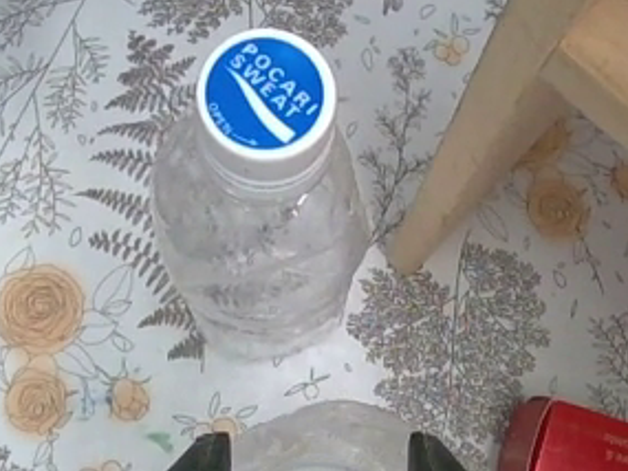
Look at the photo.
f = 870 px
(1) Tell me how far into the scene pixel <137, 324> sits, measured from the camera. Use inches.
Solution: 15
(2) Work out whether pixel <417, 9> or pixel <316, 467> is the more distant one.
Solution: pixel <417, 9>
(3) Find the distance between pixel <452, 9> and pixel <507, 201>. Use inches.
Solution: 4
